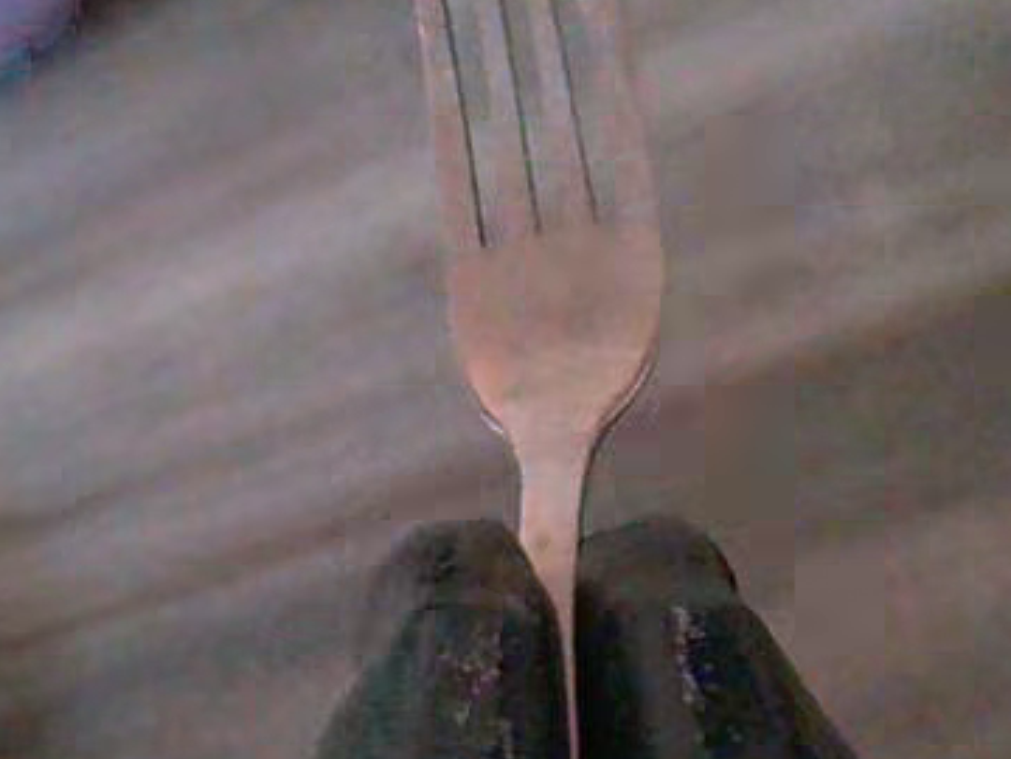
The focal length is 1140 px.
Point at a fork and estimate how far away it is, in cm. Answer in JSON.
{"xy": [557, 274], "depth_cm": 11.7}
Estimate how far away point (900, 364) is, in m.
0.15
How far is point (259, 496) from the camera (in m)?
0.19
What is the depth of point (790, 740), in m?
0.07
